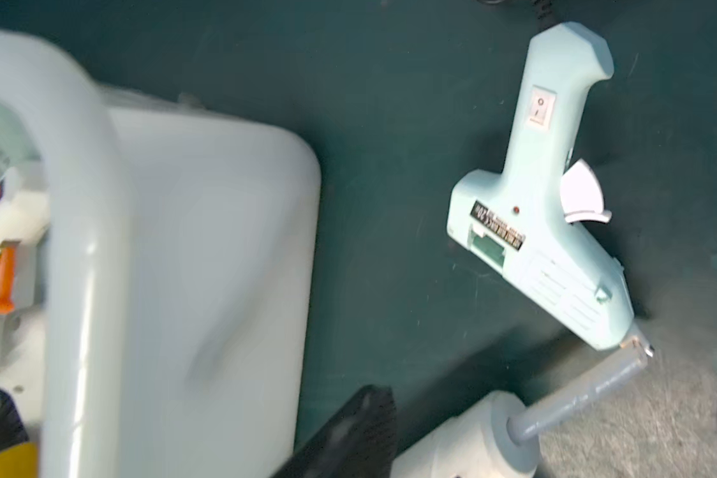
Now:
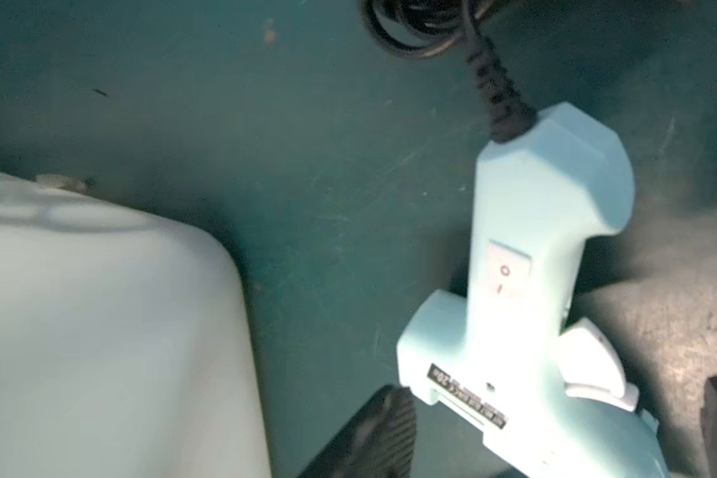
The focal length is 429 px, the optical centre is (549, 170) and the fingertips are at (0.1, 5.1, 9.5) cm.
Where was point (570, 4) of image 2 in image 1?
out of view
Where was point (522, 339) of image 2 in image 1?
[543, 164]
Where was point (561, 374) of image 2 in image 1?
[562, 206]
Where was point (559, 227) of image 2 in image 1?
[575, 73]
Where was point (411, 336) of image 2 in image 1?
[460, 187]
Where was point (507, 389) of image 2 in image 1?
[527, 210]
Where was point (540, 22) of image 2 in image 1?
out of view
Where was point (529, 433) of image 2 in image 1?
[537, 248]
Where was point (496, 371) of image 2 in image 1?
[522, 196]
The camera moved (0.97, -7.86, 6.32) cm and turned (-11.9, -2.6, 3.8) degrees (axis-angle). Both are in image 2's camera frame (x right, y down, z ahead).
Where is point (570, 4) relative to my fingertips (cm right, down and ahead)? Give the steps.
In image 1: out of view, so can't triangulate
Estimated depth: about 11.3 cm
Right of the camera: about 0.5 cm
Down from the camera: about -4.1 cm
From the fingertips = (right, down, depth) - fingertips = (0.5, -4.1, 11.3) - (0.1, 5.1, 9.5) = (0.4, -9.2, 1.8) cm
Would the fingertips close on that exact spot? no
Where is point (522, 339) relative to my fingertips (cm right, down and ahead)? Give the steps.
In image 1: (543, 164)
Lens distortion: small
With the camera's turn undone = (543, 164) rotated by (11.9, 2.6, -3.8) degrees = (559, 73)
Shift in y = 73 - 339 = -266 px
Pixels from centre = 73 - 170 = -97 px
Depth = (focal length * move down - pixels from centre * move ahead) / shift = (429 * (-7.86) - (-97) * 6.32) / (-266) = (-3371.94 - (-613.04)) / (-266) = -2758.9 / (-266) = 10.4 cm
Right of the camera: about -0.7 cm
Down from the camera: about 3.8 cm
From the fingertips = (right, down, depth) - fingertips = (-0.7, 3.8, 10.4) - (0.1, 5.1, 9.5) = (-0.8, -1.3, 0.9) cm
Would the fingertips close on that exact spot? maybe
